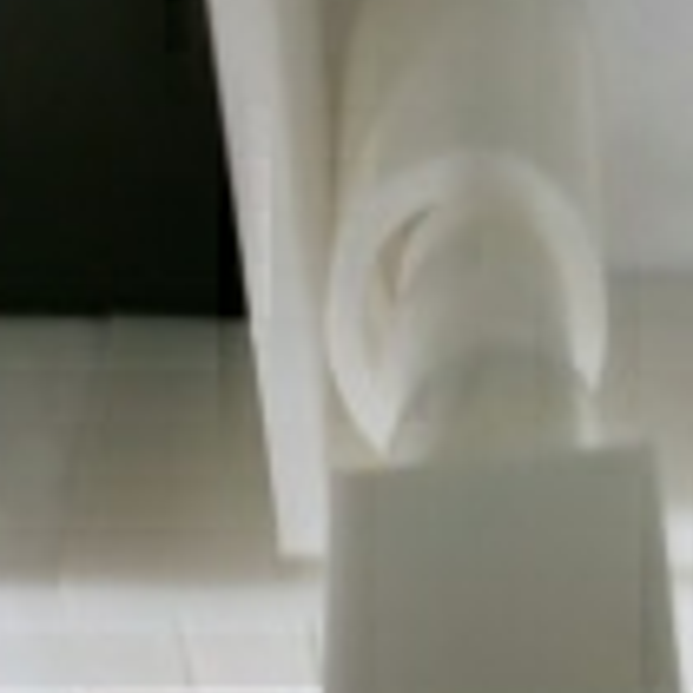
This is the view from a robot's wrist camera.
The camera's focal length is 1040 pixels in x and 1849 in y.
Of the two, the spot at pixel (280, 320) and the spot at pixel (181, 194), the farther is the spot at pixel (181, 194).
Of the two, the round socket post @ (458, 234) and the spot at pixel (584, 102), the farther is the spot at pixel (584, 102).
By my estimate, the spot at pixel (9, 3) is 0.15 meters from the camera.
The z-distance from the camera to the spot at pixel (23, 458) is 0.16 meters.
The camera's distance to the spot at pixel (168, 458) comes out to 0.16 meters.
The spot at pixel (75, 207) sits 0.16 meters from the camera.
